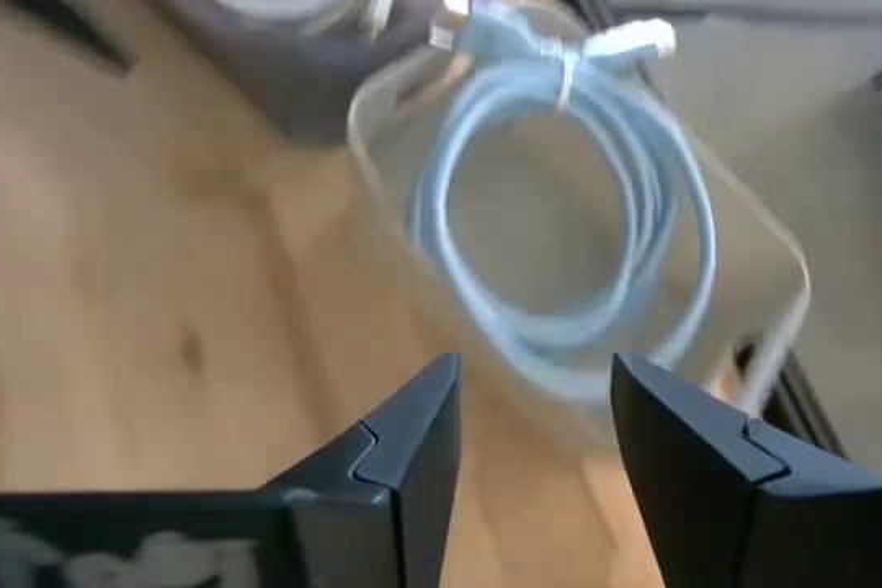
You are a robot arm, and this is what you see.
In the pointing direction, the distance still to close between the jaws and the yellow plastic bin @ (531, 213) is 20.3 centimetres.
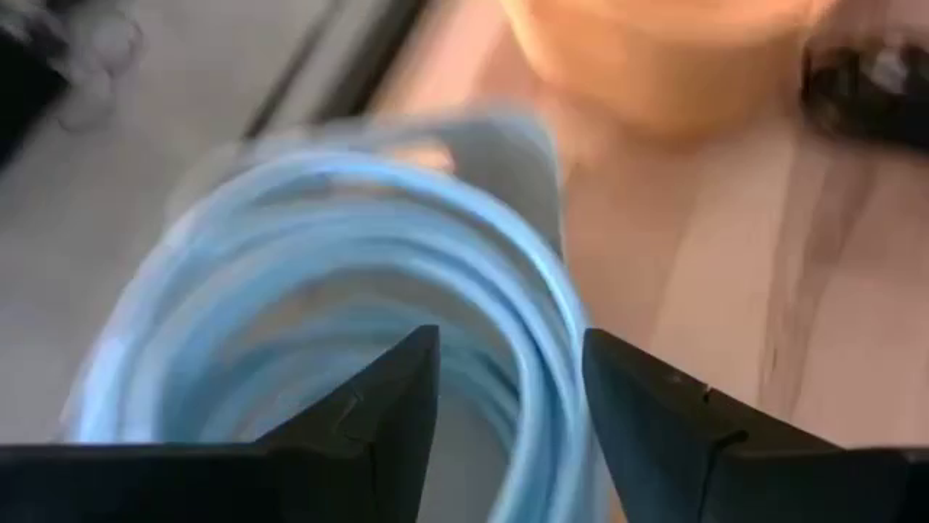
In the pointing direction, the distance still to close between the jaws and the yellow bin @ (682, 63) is 8.9 centimetres.
